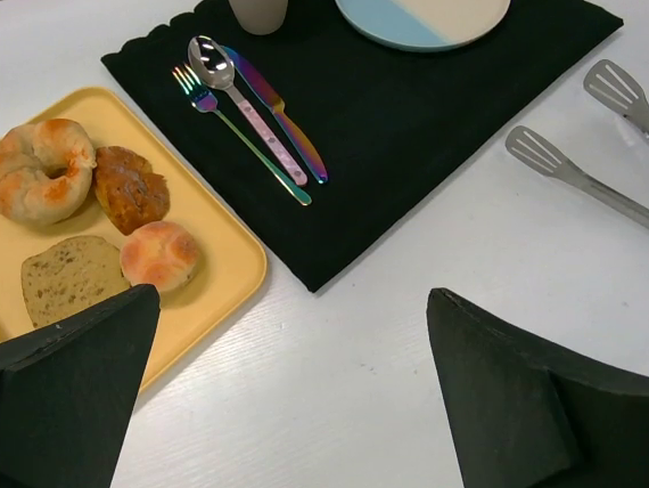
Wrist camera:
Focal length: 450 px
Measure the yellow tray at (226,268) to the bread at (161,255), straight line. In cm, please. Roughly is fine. 6
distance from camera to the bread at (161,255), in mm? 356
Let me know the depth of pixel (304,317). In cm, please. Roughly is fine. 38
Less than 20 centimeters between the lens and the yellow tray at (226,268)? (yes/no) no
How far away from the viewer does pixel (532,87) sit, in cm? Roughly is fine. 47
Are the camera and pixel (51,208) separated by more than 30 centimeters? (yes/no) yes
